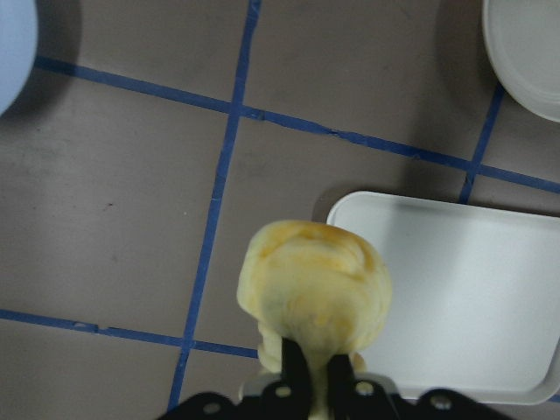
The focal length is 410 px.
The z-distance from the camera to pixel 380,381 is 11.9cm.
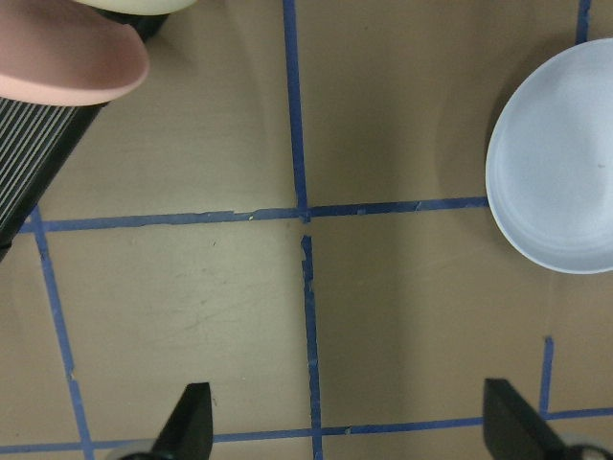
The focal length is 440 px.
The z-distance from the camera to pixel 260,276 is 42.0cm.
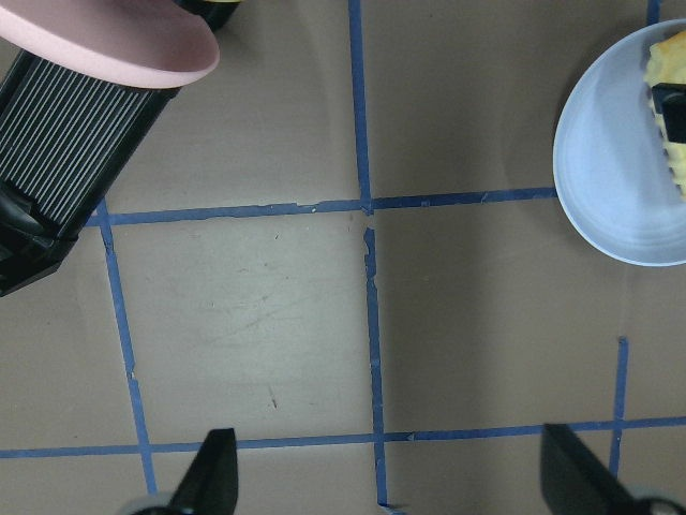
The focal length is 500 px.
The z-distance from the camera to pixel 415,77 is 42.0cm.
